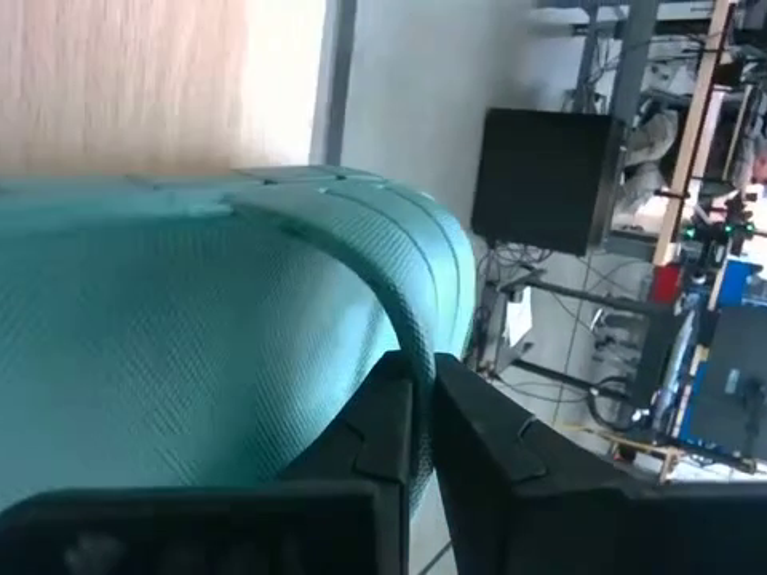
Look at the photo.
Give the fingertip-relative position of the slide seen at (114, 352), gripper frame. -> 64 millimeters to the left, 6 millimeters up and 3 millimeters back.
